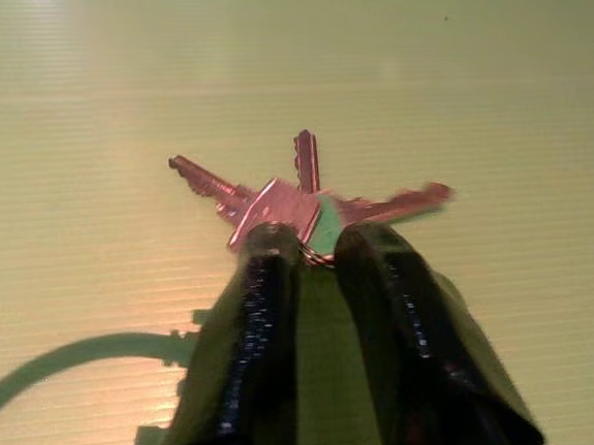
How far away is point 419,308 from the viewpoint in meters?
0.066

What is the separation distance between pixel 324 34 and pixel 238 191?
0.268 ft

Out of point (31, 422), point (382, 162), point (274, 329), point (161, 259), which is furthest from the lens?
point (382, 162)

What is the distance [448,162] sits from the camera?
0.449 ft

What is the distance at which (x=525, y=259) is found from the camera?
122mm

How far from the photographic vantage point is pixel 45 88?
14.1 centimetres

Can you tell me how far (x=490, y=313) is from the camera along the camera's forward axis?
0.368 ft

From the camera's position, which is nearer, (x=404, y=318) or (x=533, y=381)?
(x=404, y=318)

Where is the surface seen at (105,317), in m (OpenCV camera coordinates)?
(-0.049, 0.024, 0.105)

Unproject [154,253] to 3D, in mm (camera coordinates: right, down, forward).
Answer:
(-39, 9, 115)

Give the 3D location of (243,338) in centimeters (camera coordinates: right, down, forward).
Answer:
(-0.8, 1.7, 6.2)

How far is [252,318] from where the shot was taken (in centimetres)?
6.5

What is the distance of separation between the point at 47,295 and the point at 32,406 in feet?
0.086

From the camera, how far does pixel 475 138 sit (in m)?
0.143

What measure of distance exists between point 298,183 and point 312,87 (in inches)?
1.66

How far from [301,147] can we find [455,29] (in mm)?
93

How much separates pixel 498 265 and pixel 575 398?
1.42 inches

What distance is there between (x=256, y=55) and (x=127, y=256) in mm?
89

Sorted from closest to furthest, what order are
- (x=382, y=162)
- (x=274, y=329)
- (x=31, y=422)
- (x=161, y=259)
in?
(x=274, y=329)
(x=31, y=422)
(x=161, y=259)
(x=382, y=162)

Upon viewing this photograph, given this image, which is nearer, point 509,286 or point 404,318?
point 404,318

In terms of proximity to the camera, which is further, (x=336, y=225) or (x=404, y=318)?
(x=336, y=225)

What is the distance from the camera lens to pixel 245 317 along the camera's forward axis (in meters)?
0.066

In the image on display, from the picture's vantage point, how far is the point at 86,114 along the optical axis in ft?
0.448
